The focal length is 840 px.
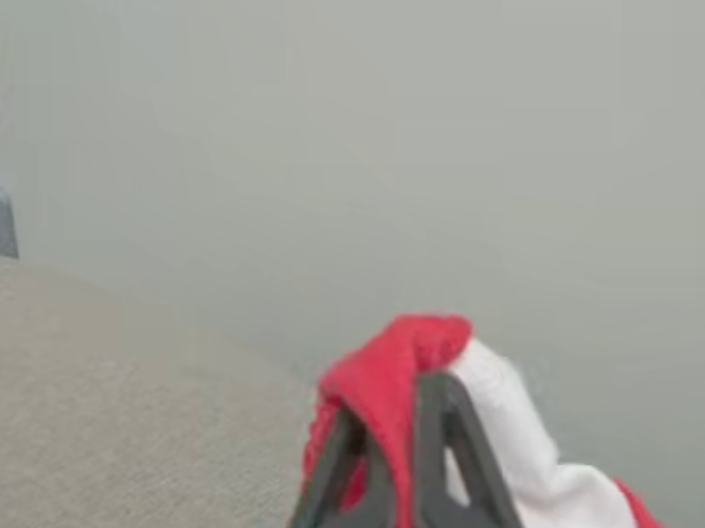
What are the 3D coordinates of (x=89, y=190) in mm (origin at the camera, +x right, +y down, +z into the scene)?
(-273, -75, 884)

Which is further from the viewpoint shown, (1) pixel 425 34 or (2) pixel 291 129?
(2) pixel 291 129

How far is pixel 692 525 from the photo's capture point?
0.571m

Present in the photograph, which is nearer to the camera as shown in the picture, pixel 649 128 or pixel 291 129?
pixel 649 128

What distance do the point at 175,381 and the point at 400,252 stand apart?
0.855 ft

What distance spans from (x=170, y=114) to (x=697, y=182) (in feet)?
1.539

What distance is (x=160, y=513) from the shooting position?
0.343m

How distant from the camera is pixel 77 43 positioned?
0.819m

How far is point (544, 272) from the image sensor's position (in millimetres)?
584

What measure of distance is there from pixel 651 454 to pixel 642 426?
0.80 inches

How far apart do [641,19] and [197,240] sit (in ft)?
1.501

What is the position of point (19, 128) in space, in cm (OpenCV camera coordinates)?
(-36.0, -14.7, 92.5)

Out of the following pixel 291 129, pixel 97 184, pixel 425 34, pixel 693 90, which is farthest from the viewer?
pixel 97 184

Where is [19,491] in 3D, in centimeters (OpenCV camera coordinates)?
(-13.5, 9.3, 34.7)

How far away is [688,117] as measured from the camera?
49.7 cm

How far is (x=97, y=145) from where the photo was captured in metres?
0.851

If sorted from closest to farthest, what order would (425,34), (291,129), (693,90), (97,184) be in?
(693,90), (425,34), (291,129), (97,184)

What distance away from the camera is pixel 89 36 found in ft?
2.645

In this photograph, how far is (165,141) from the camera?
2.581ft

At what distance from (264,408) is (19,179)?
64.2 cm

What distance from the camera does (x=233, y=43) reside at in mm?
698

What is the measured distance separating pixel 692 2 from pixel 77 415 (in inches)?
15.84

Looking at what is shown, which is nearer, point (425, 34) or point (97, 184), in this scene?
point (425, 34)
